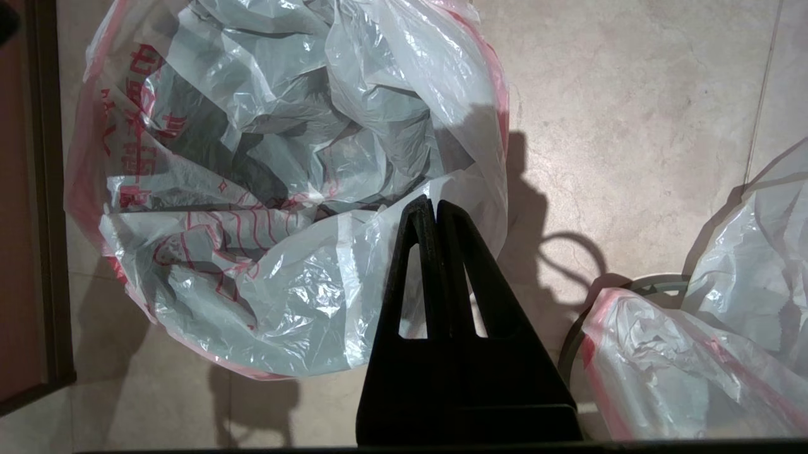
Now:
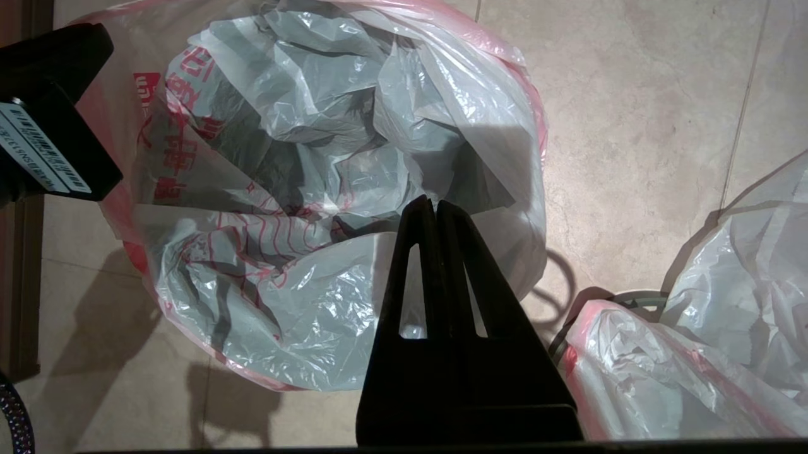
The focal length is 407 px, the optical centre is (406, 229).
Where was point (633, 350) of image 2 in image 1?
[653, 338]
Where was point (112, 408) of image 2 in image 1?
[143, 411]
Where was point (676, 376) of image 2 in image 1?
[698, 365]
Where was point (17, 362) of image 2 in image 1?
[55, 370]
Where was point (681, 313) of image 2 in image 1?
[704, 297]
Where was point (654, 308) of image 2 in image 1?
[675, 292]
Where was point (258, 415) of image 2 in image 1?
[278, 413]
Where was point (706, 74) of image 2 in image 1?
[722, 39]
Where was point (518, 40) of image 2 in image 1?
[515, 20]
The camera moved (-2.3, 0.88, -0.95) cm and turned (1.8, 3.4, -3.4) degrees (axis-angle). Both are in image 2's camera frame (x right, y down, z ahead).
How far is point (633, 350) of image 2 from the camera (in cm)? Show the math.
Match in image 1: (653, 338)
Lens distortion: small
Without the rotation = (653, 338) rotated by (-1.8, -3.4, 3.4) degrees = (616, 361)
Parallax in x = 616 − 633 = -17 px
Pixels from centre = 616 − 406 = 210 px
Depth = (focal length × move right − pixels from centre × move ahead) ÷ parallax = (407 × (-2.3) − 210 × (-0.95)) ÷ (-17) = (-936.1 − (-199.5)) ÷ (-17) = -736.6 ÷ (-17) = 43.3 cm
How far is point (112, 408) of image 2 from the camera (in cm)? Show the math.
Match in image 1: (143, 411)
Lens distortion: small
Without the rotation = (143, 411) rotated by (-1.8, -3.4, 3.4) degrees = (92, 417)
Parallax in x = 92 − 112 = -20 px
Pixels from centre = 92 − 406 = -314 px
Depth = (focal length × move right − pixels from centre × move ahead) ÷ parallax = (407 × (-2.3) − (-314) × (-0.95)) ÷ (-20) = (-936.1 − 298.3) ÷ (-20) = -1234.4 ÷ (-20) = 61.7 cm
